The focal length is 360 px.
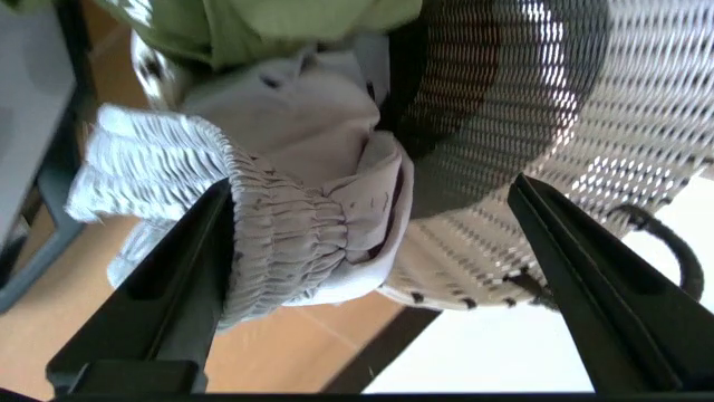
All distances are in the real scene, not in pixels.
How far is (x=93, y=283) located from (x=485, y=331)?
75.5 cm

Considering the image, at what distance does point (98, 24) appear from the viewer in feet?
1.478

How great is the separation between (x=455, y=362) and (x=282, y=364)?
1.266 ft

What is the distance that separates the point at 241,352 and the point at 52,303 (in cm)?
34.2

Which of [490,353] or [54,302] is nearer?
[54,302]

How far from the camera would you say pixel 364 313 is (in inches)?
33.23

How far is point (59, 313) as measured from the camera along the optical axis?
1.907 ft

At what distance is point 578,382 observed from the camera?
0.651 metres

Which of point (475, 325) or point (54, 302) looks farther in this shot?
point (475, 325)

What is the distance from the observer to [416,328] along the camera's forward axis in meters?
0.869

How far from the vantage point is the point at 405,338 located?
87.0 centimetres

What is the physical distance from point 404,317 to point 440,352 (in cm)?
11.4

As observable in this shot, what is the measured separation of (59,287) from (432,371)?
0.729m

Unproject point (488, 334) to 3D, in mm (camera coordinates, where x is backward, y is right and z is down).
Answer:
(-782, 288, 288)

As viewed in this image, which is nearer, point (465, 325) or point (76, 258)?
point (76, 258)

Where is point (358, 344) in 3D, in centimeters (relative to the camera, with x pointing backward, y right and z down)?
(-88.4, 0.9, 34.9)

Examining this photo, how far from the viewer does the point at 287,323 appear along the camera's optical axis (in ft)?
2.524

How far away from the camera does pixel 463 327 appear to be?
0.822m

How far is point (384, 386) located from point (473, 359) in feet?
0.765

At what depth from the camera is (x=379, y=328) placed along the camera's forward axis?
885 mm

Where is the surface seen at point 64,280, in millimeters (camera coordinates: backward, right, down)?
(-566, -459, 125)
